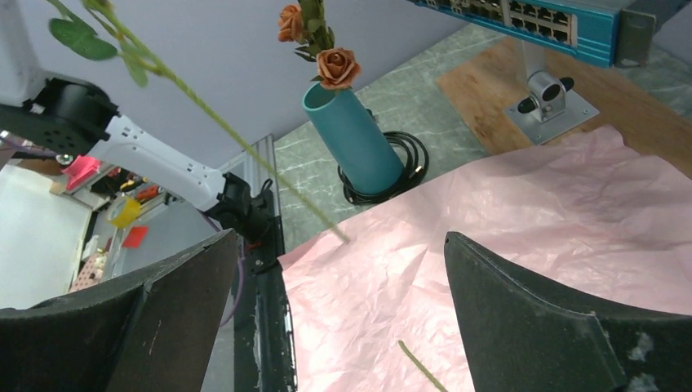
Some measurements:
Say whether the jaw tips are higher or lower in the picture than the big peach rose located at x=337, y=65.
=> Lower.
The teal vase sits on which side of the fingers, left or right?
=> Right.
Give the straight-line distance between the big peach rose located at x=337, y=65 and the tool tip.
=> About 306 millimeters.
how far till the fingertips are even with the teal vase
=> About 332 millimeters.
